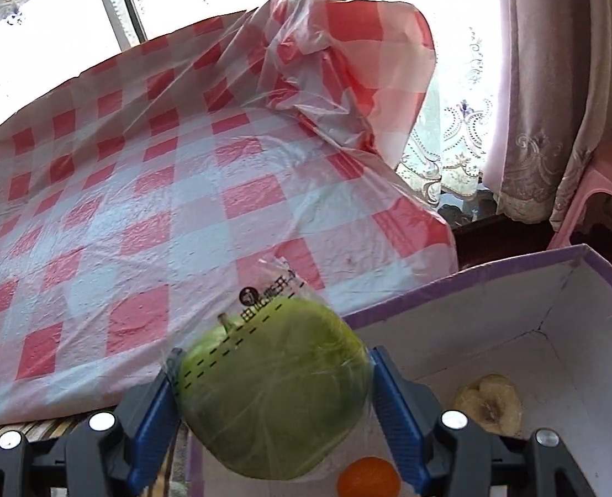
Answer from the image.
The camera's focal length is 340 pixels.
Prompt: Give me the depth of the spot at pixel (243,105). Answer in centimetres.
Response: Somewhere near 51.8 cm.

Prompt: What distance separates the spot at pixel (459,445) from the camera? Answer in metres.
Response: The depth is 0.064 m.

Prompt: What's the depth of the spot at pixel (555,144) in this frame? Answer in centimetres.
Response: About 75.6 cm from the camera.

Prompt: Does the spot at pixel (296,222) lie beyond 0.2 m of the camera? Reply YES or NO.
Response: YES

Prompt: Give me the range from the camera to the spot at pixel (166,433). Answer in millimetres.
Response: 82 mm or so.

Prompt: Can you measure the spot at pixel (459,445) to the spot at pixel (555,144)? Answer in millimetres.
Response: Somewhere around 1036 mm.

